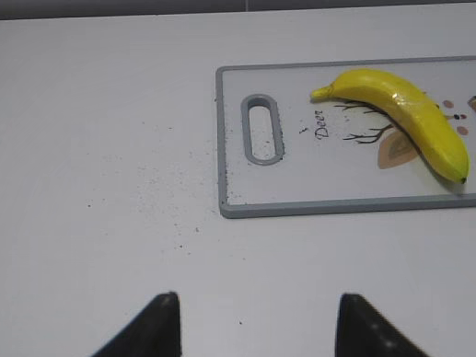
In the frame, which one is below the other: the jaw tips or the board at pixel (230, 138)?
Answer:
the jaw tips
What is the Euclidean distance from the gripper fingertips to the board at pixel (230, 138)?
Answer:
14.7 inches
